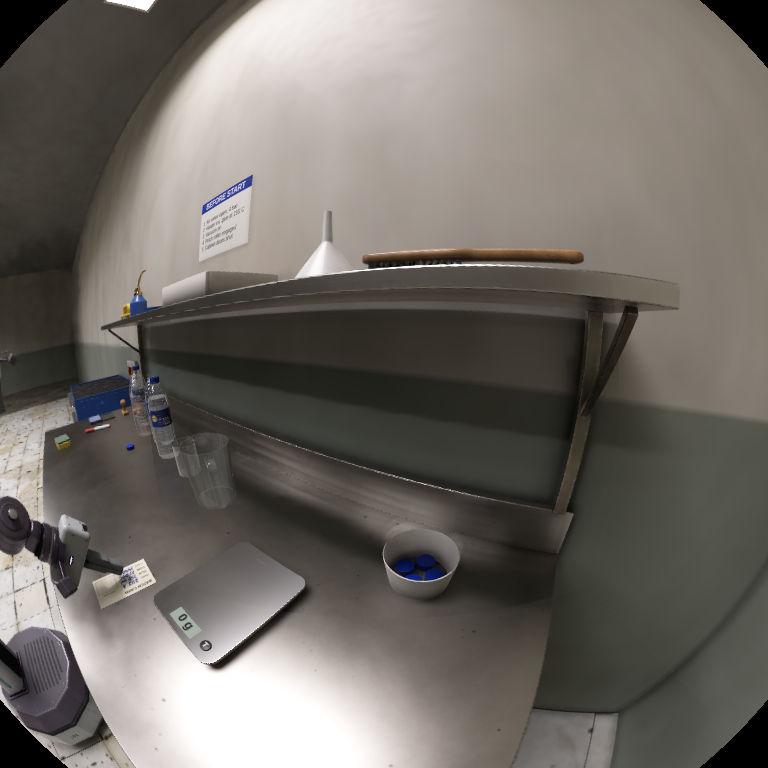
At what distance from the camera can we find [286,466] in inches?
28.86

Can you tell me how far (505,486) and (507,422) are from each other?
4.84 inches

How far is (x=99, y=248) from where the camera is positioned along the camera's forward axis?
1.992m

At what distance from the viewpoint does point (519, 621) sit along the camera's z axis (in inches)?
12.16

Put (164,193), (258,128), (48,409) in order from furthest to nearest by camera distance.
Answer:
(48,409)
(164,193)
(258,128)

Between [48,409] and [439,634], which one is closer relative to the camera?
[439,634]

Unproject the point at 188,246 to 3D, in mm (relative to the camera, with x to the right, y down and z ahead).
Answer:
(-714, -502, 852)

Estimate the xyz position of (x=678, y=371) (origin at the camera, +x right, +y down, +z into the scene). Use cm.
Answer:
(45.7, -1.9, 30.4)

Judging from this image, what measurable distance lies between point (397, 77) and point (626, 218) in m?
0.533

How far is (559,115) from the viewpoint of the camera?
11.56 inches

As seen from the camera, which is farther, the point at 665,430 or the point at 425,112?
the point at 425,112

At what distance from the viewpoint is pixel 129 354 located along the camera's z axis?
4.838ft

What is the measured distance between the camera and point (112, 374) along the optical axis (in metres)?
1.972

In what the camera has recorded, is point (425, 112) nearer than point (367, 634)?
No

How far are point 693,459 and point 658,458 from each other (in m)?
0.079

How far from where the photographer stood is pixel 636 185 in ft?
0.891

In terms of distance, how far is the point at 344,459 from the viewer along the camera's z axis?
63.6 centimetres

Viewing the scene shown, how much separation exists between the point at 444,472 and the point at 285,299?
1.342 feet

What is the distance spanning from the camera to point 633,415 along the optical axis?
0.356 meters

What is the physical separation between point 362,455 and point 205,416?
2.133 ft

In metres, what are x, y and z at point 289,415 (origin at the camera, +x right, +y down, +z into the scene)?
(-0.236, 0.079, 0.719)

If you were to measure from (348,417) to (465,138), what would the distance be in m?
0.594

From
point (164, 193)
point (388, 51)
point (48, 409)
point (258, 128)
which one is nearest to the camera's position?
point (388, 51)
